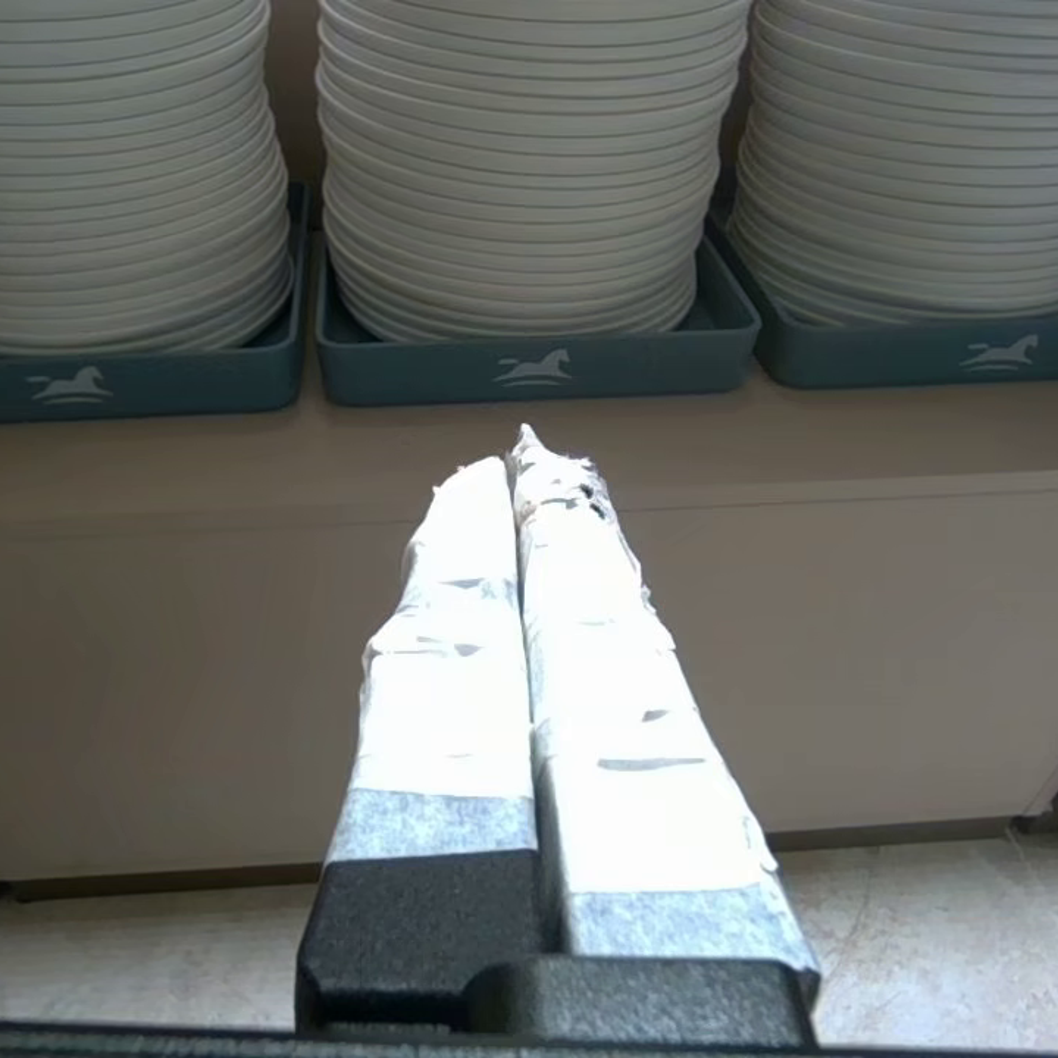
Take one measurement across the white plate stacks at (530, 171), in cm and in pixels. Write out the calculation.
Real size ~ 22.0 cm
Edge pixels: (325, 171), (717, 171)
Size in the image = 717 - 325 = 392 px
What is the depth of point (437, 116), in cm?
46.4
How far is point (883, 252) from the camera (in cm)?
52.9
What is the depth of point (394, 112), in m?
0.47
